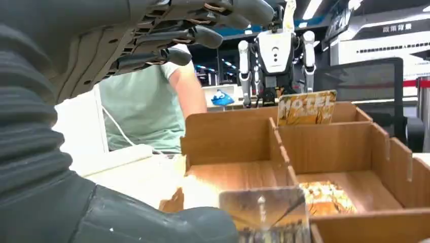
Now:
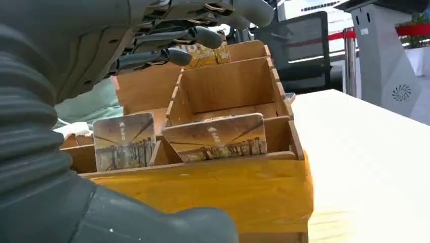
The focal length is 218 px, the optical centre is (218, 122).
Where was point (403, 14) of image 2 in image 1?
out of view
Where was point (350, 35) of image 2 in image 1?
[426, 85]
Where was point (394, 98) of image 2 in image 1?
out of view
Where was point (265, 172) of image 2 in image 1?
out of view
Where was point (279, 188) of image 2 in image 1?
out of view
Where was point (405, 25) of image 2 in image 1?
out of view
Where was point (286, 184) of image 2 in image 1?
out of view
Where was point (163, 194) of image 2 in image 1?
out of view
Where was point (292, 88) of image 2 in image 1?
hidden
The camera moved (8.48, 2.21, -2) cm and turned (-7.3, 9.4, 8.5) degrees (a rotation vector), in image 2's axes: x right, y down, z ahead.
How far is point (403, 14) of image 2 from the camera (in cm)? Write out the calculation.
Same point in image 1: out of view, so can't triangulate
Depth ≈ 105.4 cm
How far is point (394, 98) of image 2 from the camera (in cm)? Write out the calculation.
Same point in image 1: out of view, so can't triangulate
Depth ≈ 113.2 cm
